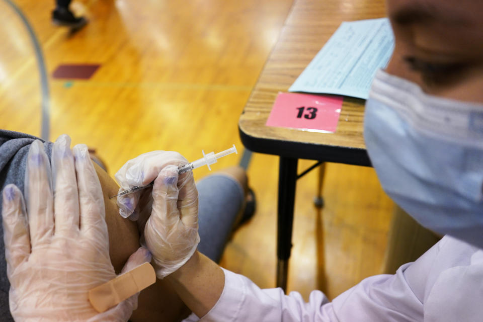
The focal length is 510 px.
> farther from camera: the pink number card located at (305, 111) than the spot at pixel (76, 226)? Return a boolean.
true
> Estimate how far from the lens the metal table leg located at (285, 217) is.
about 101.4 cm
> farther from camera: the light blue paper form located at (349, 59) or the spot at pixel (398, 168)?
the light blue paper form located at (349, 59)
> Distance of the spot at pixel (137, 173) from the lens?
about 74.3 cm
> What is the distance between the camera and the spot at pixel (98, 266)?
about 69.5 cm
> Measure the straight-line distance from the pink number card located at (305, 111) to the light blue paper form located at (349, 59).
about 17.4 cm
> Please estimate how far the metal table leg located at (285, 217) lies from the spot at pixel (98, 266).
about 42.5 cm
